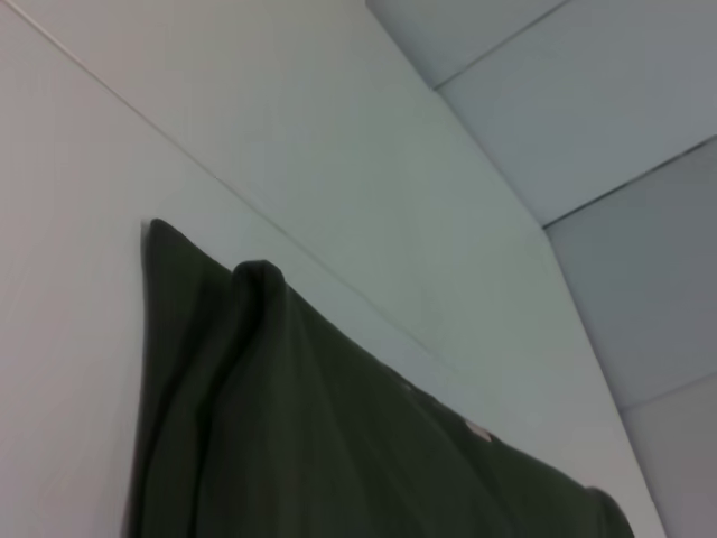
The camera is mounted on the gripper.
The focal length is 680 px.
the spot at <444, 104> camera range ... 101.9cm
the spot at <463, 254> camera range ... 71.0cm
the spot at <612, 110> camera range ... 105.2cm
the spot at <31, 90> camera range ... 27.9cm
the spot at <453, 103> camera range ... 102.7cm
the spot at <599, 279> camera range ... 111.0cm
